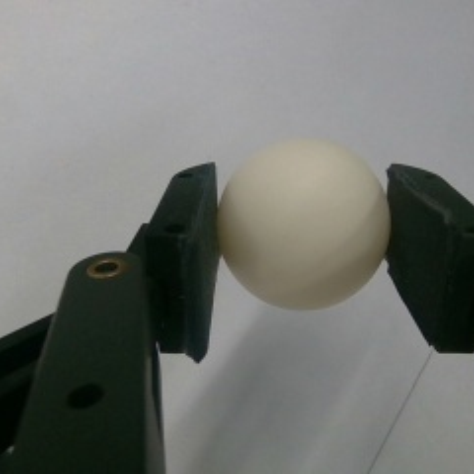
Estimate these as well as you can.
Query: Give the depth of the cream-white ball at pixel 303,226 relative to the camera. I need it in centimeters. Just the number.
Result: 9.2
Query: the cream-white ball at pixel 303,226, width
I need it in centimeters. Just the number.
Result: 4.0
